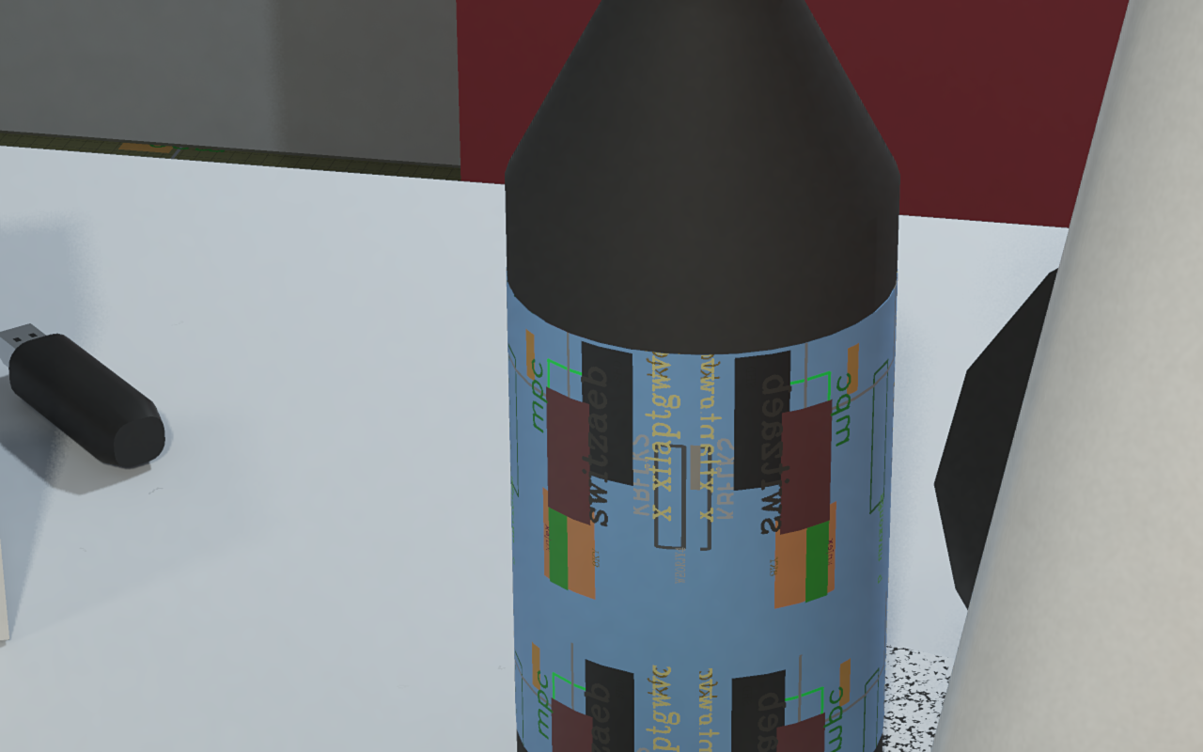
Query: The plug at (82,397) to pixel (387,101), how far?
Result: 78.5 in
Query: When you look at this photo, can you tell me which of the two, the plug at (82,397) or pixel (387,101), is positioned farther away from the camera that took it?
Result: pixel (387,101)
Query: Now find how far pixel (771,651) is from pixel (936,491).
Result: 7.1 in
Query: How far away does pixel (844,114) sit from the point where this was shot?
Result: 21.4 in
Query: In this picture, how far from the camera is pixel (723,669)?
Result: 22.1 in
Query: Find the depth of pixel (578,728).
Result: 22.6 in
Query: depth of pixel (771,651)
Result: 22.1 in
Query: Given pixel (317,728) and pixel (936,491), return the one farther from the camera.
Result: pixel (317,728)
